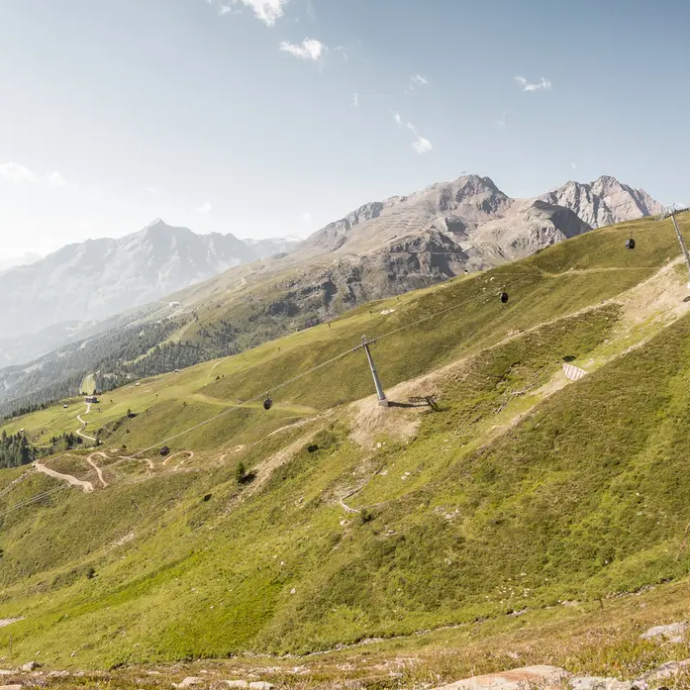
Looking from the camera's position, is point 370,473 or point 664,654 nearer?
point 664,654

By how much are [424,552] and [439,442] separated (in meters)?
20.5

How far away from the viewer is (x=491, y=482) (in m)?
52.1

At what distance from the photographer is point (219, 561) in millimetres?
63500

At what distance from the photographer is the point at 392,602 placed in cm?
4401

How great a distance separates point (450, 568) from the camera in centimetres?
4495

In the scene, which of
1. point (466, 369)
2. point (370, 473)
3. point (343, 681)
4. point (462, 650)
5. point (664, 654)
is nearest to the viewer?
point (664, 654)

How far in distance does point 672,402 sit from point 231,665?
156ft

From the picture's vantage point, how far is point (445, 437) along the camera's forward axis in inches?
2623

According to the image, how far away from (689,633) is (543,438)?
37.3 m

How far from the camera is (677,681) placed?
42.4ft

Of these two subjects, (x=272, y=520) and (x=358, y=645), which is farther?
(x=272, y=520)

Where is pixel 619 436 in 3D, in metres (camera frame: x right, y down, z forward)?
(26.70, 9.14, 50.62)

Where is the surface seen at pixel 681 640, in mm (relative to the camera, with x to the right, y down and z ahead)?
(11320, 10084, 17390)

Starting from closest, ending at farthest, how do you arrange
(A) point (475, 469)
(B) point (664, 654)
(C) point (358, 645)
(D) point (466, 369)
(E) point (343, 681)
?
(B) point (664, 654) → (E) point (343, 681) → (C) point (358, 645) → (A) point (475, 469) → (D) point (466, 369)

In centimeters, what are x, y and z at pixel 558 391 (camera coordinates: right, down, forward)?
(2527, 580, 6122)

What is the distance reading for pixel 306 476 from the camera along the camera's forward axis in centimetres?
7536

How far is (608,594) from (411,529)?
19.0 meters

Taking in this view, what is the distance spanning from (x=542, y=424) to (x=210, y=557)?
4616 cm

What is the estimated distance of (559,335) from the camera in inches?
3215

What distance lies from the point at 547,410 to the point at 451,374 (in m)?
23.0

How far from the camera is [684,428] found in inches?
1885
